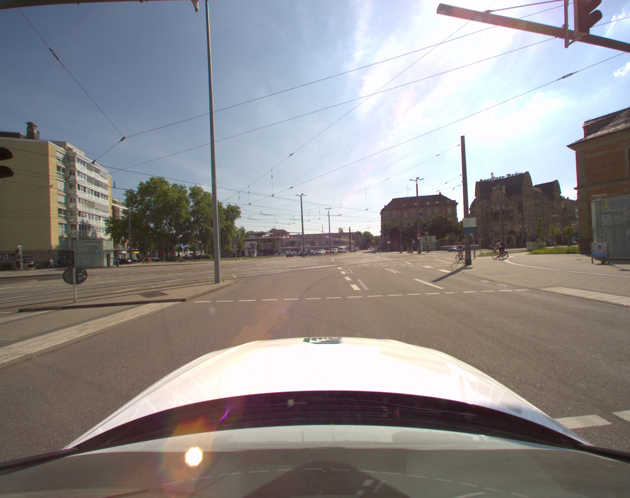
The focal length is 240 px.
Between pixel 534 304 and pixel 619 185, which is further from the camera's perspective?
pixel 619 185

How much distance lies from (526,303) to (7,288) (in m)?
24.4

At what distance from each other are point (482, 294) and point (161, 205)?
62367mm

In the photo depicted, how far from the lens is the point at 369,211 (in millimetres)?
25894

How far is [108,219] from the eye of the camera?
58014mm

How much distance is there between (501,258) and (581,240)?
8.46m

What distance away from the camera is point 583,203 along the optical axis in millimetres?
23208

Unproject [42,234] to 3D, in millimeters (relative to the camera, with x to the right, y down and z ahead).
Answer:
(-49661, -2377, 42302)

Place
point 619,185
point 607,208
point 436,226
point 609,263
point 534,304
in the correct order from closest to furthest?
point 534,304 < point 609,263 < point 607,208 < point 619,185 < point 436,226

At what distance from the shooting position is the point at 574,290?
796 cm

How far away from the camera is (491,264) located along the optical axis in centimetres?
1784

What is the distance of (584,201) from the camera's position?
76.1 ft

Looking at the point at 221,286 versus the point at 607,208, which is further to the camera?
the point at 607,208

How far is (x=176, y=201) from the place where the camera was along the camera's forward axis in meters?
53.2

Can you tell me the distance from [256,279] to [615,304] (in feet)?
42.9

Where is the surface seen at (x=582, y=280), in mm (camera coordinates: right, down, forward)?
(10561, 1295, 9461)

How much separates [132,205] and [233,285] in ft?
193

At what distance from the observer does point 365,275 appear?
14.2 m

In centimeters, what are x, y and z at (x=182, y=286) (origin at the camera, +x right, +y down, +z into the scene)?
(-592, 167, 1017)

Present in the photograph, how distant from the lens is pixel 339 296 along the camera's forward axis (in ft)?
26.5

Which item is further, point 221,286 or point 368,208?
point 368,208

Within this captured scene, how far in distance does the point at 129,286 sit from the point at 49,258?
4951 centimetres

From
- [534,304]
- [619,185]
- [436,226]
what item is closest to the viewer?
[534,304]
